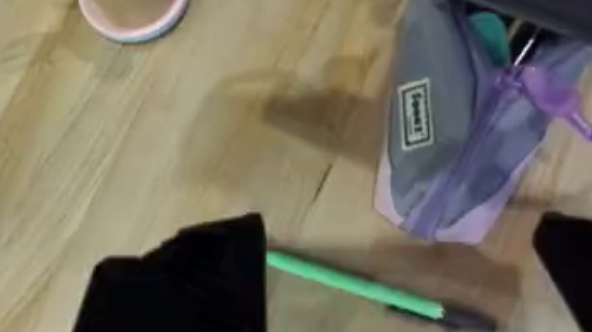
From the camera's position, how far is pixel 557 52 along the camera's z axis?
325 mm

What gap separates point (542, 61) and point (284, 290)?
0.646 feet

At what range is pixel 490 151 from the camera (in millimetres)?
315

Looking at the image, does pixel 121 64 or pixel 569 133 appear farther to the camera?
pixel 121 64

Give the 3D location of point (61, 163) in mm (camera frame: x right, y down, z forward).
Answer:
(-162, -2, 412)

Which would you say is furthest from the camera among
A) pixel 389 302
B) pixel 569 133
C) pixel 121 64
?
pixel 121 64

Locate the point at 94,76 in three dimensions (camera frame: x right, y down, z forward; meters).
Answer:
(-0.143, -0.064, 0.428)

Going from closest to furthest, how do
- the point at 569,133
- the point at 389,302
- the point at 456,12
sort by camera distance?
the point at 456,12 → the point at 389,302 → the point at 569,133

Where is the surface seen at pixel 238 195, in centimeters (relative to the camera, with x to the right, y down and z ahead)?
(-3.8, 1.9, 40.0)

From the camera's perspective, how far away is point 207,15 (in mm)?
437

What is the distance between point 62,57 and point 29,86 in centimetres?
3.1

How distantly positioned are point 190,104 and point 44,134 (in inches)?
4.11

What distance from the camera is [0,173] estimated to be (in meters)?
0.41

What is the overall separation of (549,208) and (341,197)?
5.08 inches

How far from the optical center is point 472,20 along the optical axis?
13.25 inches

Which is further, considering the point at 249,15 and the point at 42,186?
the point at 249,15

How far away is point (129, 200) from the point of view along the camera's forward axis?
40.3 cm

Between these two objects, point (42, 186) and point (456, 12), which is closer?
point (456, 12)

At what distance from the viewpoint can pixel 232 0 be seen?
44.0 cm

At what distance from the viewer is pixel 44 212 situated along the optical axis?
40.3cm

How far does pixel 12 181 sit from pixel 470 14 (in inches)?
12.26

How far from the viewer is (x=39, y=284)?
0.39 metres

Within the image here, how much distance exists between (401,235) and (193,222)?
13.4 centimetres
